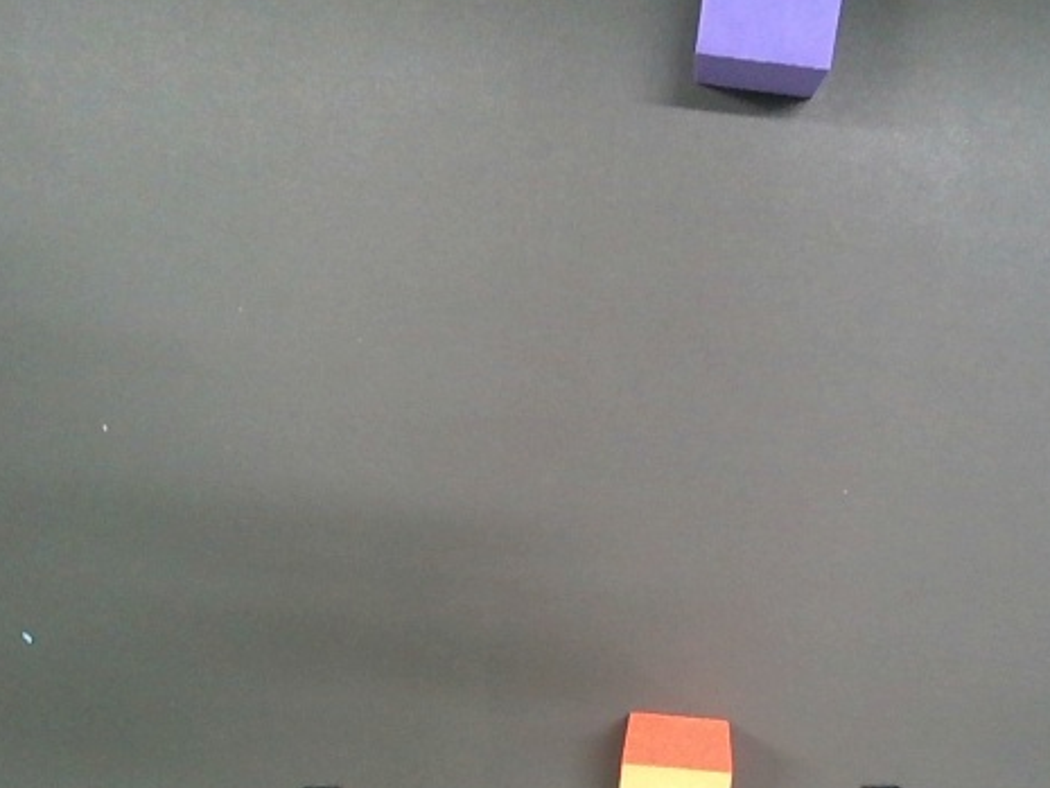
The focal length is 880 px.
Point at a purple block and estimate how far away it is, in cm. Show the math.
Location: (768, 14)
Opposite edges: (700, 15), (837, 32)
Apparent span = √((837 − 700)² + (32 − 15)²) = 138 px
Actual span ≈ 6.1 cm
Distance from the camera = focal length × actual span ÷ apparent span = 880 × 6.1 ÷ 138 = 38.9 cm
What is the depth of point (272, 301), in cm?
48.5
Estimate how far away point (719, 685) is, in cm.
52.2
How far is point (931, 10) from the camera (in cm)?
43.2
